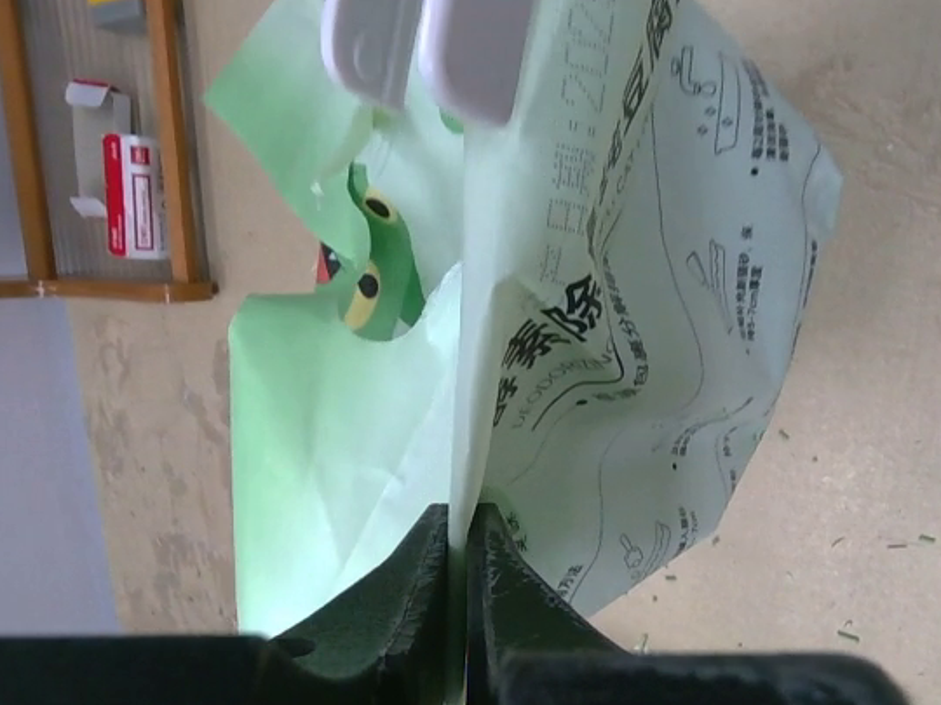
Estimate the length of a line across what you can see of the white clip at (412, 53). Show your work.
Actual size ≈ 2.6 cm
Edges: (323, 53), (523, 53)
Size in the image = 523 − 323 = 200 px
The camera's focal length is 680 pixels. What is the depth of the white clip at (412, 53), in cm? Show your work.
Depth = focal length × actual size ÷ size in the image = 680 × 2.6 ÷ 200 = 8.8 cm
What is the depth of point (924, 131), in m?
0.223
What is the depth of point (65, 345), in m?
0.530
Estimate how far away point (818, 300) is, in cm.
25.1
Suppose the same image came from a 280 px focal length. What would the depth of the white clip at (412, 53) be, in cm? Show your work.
Depth = focal length × actual size ÷ size in the image = 280 × 2.6 ÷ 200 = 3.6 cm
